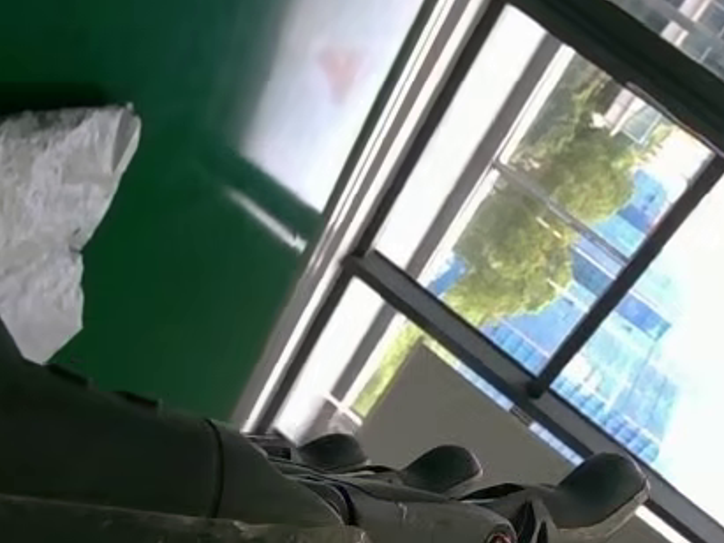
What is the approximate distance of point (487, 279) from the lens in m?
2.90

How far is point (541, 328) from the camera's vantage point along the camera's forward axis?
2840mm

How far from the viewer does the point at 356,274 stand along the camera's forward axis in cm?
305.2

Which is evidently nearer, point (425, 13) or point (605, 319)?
point (425, 13)

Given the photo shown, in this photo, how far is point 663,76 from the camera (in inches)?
94.03

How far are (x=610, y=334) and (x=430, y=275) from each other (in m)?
0.74

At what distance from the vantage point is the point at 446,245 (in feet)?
9.68

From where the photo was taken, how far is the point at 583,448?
2.74m

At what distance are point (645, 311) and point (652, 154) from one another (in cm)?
55.9

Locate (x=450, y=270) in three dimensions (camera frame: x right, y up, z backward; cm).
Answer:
(35.3, 0.3, -297.1)

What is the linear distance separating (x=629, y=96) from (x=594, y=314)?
2.579ft

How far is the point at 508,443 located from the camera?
8.697 ft

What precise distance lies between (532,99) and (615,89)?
29.1cm

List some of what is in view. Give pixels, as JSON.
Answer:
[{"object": "white parcel", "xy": [29, 208]}]

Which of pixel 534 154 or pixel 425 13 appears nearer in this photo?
pixel 425 13

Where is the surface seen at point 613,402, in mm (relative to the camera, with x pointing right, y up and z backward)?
(952, -496, -2766)

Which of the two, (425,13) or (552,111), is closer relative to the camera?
(425,13)

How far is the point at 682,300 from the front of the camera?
100.20 inches
